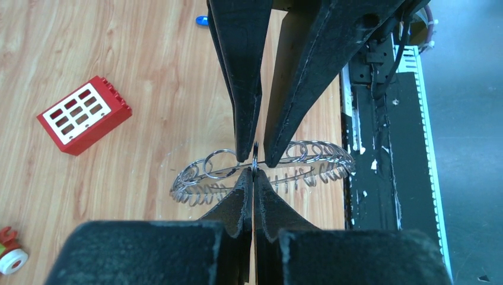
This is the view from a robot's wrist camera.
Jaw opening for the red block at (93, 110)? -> Just about 70 mm.
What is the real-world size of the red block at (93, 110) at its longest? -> I'd guess 101 mm.
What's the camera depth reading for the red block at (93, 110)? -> Around 342 mm.
